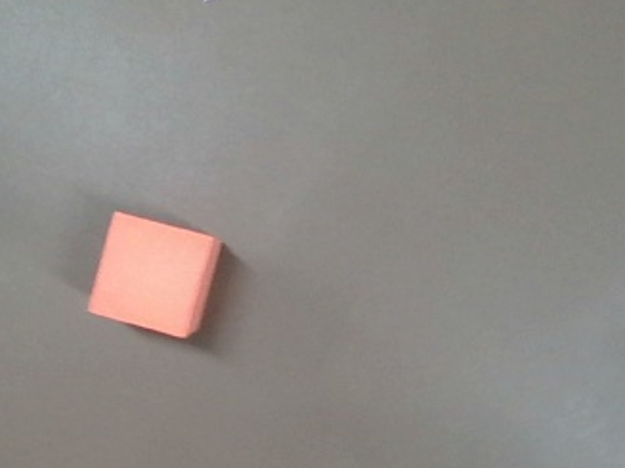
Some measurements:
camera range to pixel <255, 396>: 48.6 cm
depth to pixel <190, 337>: 48.7 cm
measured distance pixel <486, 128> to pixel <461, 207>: 5.3 cm
